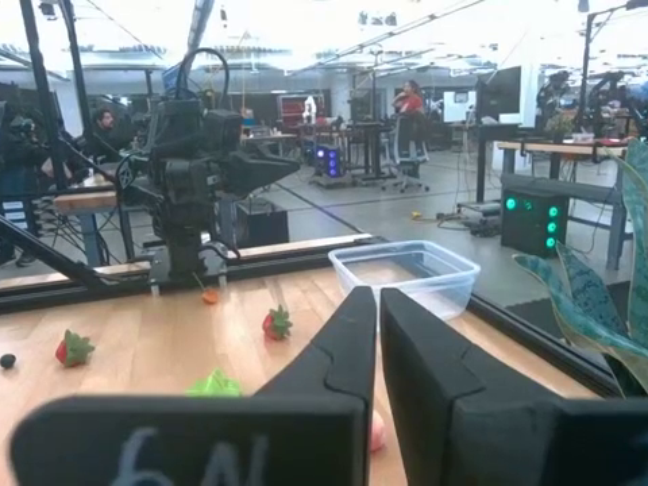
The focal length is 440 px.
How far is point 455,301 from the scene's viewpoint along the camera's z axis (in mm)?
565

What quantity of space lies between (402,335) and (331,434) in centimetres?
4.8

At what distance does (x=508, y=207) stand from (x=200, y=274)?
108.16 inches

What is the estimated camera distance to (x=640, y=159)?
0.227 meters

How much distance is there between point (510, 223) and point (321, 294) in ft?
8.740

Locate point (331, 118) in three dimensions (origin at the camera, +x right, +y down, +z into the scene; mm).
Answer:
(89, -1451, 5082)

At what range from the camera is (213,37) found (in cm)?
473.9

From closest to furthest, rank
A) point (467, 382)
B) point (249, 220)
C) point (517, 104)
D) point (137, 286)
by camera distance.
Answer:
1. point (467, 382)
2. point (137, 286)
3. point (249, 220)
4. point (517, 104)

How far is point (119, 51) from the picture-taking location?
440.6 centimetres

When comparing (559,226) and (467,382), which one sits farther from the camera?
(559,226)

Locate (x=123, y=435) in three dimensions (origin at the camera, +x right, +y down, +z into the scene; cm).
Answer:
(-1.6, 1.5, 3.6)

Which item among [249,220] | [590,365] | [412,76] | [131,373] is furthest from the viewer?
[412,76]

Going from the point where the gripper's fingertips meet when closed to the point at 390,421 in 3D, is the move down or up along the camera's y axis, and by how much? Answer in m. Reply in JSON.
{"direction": "down", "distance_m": 0.150}

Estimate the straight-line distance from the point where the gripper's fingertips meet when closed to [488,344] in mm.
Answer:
448

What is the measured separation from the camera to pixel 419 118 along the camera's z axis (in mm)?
4864

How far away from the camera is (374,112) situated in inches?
195.33

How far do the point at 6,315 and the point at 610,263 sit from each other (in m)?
3.000

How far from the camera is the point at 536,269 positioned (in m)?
0.151

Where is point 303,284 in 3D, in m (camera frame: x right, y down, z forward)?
(-0.035, 0.070, 0.757)

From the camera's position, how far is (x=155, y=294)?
0.748 m

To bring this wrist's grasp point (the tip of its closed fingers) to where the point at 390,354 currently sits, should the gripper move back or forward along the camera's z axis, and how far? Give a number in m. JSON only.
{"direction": "back", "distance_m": 0.020}

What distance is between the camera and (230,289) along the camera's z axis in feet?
2.461

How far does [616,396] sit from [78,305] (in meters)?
0.745

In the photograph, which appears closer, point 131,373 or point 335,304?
point 131,373

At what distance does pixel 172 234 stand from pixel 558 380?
0.574m

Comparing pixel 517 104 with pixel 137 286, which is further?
pixel 517 104

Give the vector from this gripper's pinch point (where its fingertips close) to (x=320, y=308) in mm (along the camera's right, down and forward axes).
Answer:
(-18, 79, 545)
